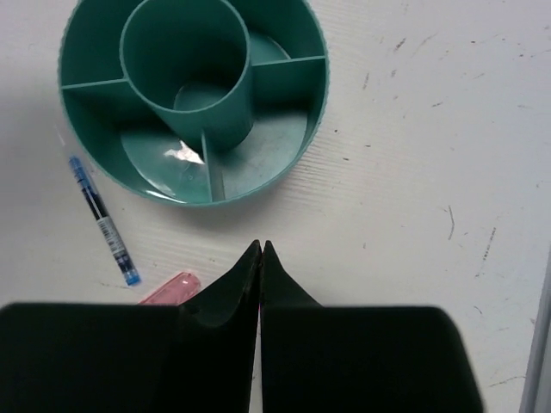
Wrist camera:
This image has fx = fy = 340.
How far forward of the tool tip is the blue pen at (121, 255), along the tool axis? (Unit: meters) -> 0.059 metres
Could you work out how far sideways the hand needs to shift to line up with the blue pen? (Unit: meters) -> left by 0.116 metres
